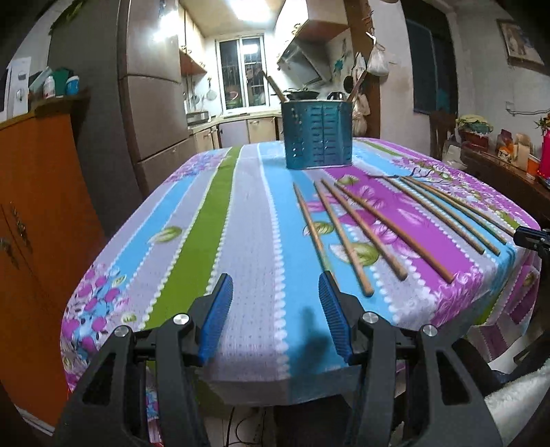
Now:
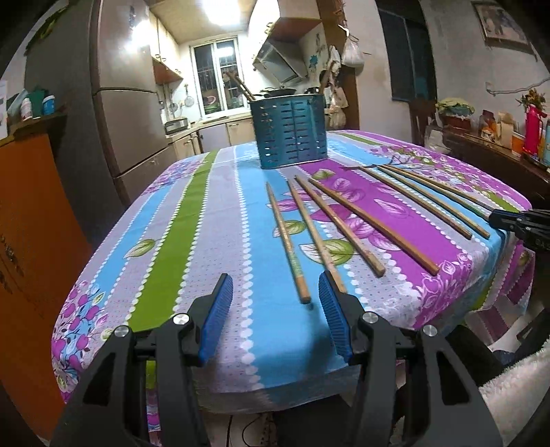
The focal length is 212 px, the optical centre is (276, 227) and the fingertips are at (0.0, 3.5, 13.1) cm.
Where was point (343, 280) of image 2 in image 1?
[369, 280]
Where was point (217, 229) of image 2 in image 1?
[245, 223]
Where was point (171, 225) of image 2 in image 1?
[197, 215]
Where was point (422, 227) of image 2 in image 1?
[440, 239]
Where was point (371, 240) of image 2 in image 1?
[394, 246]
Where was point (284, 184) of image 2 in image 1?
[310, 186]
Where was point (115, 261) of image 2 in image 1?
[137, 246]
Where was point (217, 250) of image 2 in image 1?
[246, 243]
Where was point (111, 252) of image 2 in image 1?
[132, 236]
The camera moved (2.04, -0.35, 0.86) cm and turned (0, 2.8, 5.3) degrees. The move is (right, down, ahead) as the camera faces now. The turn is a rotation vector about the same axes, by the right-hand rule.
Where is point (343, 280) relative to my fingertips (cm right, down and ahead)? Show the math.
In image 1: (369, 280)
Lens distortion: too large to triangulate
Depth ≈ 14.6 cm
Right of the camera ≈ 4.9 cm
Down from the camera ≈ 3.9 cm
From the fingertips = (right, down, depth) − fingertips = (4.9, 3.9, 14.6) − (0.0, 3.5, 13.1) = (4.9, 0.4, 1.5) cm
Between the fingers? maybe
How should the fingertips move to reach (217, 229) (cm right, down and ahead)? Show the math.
In image 1: (245, 223)
Lens distortion: too large to triangulate
Depth ≈ 23.5 cm
Right of the camera ≈ -6.7 cm
Down from the camera ≈ 0.2 cm
From the fingertips = (right, down, depth) − fingertips = (-6.7, 0.2, 23.5) − (0.0, 3.5, 13.1) = (-6.7, -3.3, 10.4) cm
Between the fingers? no
